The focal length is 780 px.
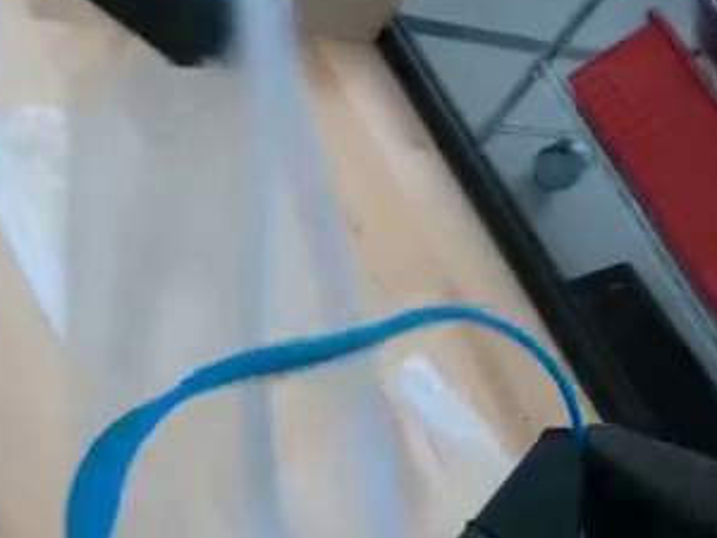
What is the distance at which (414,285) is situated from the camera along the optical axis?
1.464 feet

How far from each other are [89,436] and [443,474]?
15.9 cm

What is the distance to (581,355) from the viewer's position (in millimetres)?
463

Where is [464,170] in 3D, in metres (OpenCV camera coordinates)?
(0.073, -0.066, 0.524)

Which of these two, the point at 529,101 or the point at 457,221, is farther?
the point at 529,101

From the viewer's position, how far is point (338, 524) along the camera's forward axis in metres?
0.33

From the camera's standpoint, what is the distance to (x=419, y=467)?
0.37 m

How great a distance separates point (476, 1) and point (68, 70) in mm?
2198

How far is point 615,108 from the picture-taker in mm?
1397

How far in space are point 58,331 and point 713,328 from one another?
1.14 meters

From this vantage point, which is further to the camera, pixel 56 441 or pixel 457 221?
pixel 457 221

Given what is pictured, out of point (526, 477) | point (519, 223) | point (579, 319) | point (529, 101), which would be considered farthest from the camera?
point (529, 101)

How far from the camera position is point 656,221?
4.350 ft

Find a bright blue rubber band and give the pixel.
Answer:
(249, 450)

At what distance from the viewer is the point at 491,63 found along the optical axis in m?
2.23

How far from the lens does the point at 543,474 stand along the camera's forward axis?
8.3 centimetres

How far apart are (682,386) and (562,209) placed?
46.53 inches

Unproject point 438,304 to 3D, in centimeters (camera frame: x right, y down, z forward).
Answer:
(4.7, 2.1, 44.4)
